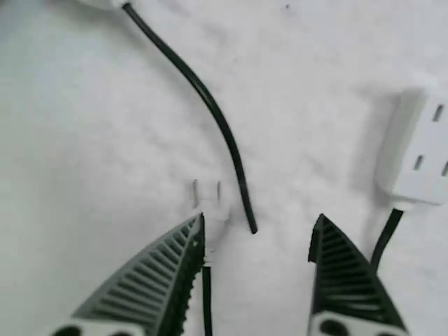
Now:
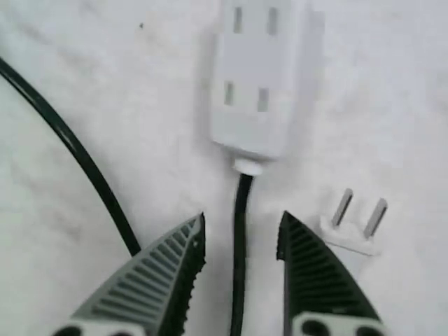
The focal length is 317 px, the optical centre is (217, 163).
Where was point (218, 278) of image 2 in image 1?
hidden
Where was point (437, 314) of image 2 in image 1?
out of view
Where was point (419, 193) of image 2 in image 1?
out of view
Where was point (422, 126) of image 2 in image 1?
out of view
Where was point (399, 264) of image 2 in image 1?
out of view
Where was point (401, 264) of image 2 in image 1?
out of view
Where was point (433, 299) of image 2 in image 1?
out of view
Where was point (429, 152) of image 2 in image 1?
out of view
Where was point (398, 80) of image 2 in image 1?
out of view
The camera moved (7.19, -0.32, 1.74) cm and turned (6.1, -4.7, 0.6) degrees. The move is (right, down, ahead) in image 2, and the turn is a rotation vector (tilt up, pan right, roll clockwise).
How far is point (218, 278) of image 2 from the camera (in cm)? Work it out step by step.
Same point in image 1: hidden, so can't triangulate
Depth by eye: about 14.6 cm
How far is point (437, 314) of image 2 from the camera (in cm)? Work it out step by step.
Same point in image 1: out of view, so can't triangulate
Depth by eye: about 13.6 cm
